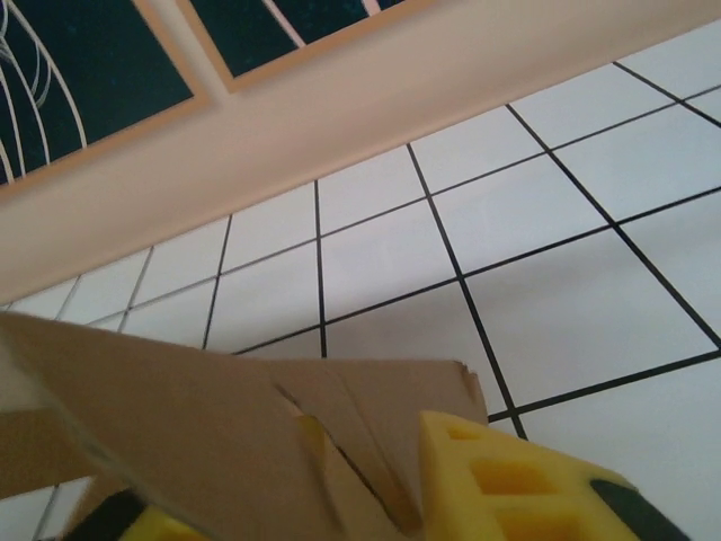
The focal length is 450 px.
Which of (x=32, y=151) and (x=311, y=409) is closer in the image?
(x=311, y=409)

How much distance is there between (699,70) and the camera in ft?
1.150

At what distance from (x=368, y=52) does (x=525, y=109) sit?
15.4 centimetres

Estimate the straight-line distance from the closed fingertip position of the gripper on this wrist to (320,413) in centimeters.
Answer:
1.3

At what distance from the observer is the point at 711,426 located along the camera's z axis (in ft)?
0.607

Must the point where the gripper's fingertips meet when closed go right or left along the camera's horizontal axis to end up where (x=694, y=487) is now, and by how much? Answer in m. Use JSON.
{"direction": "right", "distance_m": 0.129}

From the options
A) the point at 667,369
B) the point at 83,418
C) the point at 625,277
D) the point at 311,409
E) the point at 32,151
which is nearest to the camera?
the point at 83,418

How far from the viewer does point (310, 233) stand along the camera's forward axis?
1.297 ft

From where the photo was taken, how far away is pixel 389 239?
1.146 ft

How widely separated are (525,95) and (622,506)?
1.429 feet

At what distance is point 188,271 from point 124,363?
0.392 m

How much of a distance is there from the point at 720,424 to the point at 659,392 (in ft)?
0.077

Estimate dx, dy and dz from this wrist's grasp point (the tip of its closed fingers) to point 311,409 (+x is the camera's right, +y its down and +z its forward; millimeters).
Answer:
(-13, -5, 3)

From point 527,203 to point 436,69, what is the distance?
18.7 centimetres

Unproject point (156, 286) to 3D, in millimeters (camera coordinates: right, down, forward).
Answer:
(-199, 11, 432)

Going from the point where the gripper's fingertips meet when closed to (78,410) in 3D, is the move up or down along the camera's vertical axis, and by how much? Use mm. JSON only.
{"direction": "up", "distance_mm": 18}

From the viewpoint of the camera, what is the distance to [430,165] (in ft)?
1.309

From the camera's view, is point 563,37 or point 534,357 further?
point 563,37

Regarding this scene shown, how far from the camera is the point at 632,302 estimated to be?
23.6cm

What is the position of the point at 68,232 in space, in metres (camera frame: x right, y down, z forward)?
(-0.340, -0.049, 0.514)

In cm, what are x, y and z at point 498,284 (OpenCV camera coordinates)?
(8.7, 0.6, 27.8)

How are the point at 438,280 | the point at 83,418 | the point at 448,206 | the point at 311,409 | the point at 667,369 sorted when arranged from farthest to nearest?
1. the point at 448,206
2. the point at 438,280
3. the point at 667,369
4. the point at 311,409
5. the point at 83,418

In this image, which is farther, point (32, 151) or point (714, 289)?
point (32, 151)

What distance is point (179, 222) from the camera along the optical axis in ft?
1.659

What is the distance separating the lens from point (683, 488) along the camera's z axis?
17.4 centimetres

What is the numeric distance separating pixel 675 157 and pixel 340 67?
0.286 metres

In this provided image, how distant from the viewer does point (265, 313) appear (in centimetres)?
34.3
